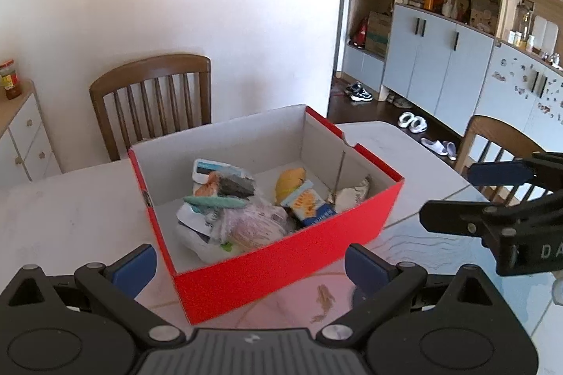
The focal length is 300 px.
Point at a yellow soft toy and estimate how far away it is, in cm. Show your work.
Pixel: (290, 182)
Edges: (275, 194), (303, 168)
Size in the image = √((303 − 275)² + (194 − 168)²) = 38 px
Physical size ≈ 5.5 cm
Depth = focal length × physical size ÷ size in the image = 300 × 5.5 ÷ 38 = 43.4 cm
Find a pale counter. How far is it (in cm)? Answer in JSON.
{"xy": [38, 229], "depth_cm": 37.6}
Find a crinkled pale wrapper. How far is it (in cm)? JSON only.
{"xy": [353, 194], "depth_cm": 37.6}
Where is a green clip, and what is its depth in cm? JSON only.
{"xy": [215, 202], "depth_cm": 33.9}
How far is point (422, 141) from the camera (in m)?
2.005
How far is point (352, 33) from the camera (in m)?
2.703
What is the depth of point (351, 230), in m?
0.315
